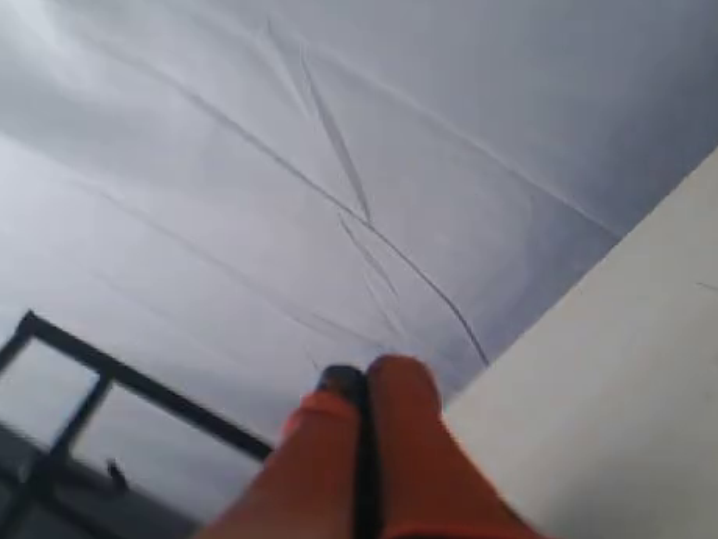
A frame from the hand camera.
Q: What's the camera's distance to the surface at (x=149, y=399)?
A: ~106 cm.
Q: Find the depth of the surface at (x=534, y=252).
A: ~82 cm.
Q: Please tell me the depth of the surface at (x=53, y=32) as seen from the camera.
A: ~79 cm.
